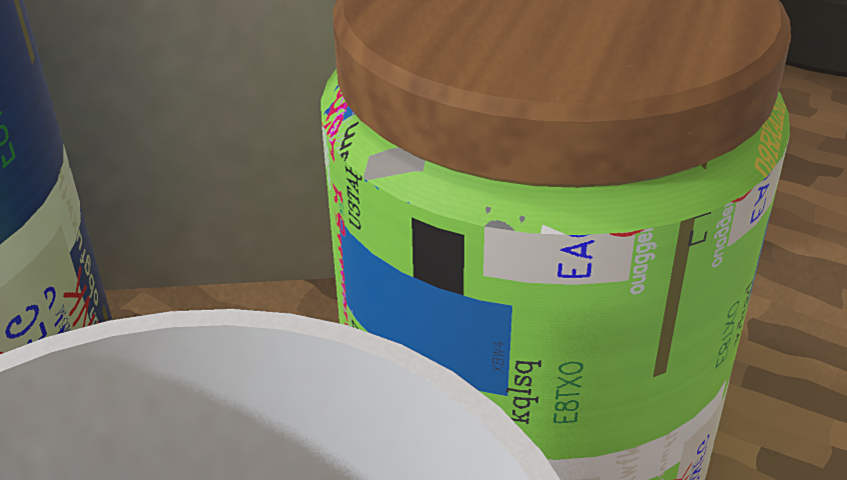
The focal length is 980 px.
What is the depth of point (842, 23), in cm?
37.5
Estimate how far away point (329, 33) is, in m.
0.248
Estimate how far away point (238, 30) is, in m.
0.246
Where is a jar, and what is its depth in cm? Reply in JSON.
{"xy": [561, 207], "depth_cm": 15.2}
